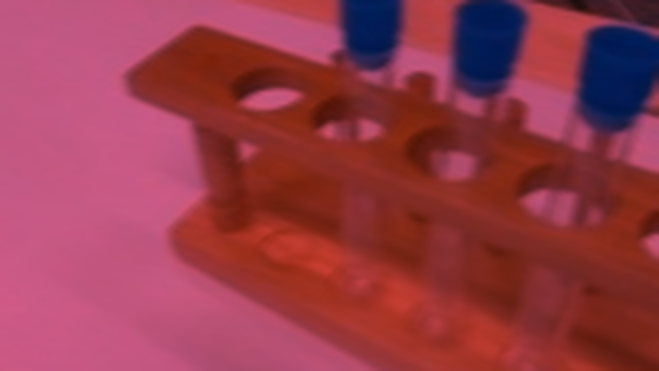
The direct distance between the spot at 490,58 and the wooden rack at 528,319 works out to eight centimetres.
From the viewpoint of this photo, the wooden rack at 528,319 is twenty-three centimetres away.
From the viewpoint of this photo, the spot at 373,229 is twenty-six centimetres away.
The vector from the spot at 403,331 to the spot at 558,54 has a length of twenty-two centimetres.
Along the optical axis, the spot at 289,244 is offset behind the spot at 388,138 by seven centimetres.
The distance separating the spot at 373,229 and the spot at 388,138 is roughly five centimetres.
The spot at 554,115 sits thirty-six centimetres from the camera.
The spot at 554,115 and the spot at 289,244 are fourteen centimetres apart.
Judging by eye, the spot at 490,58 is nineteen centimetres from the camera.
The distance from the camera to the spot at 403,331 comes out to twenty-six centimetres.
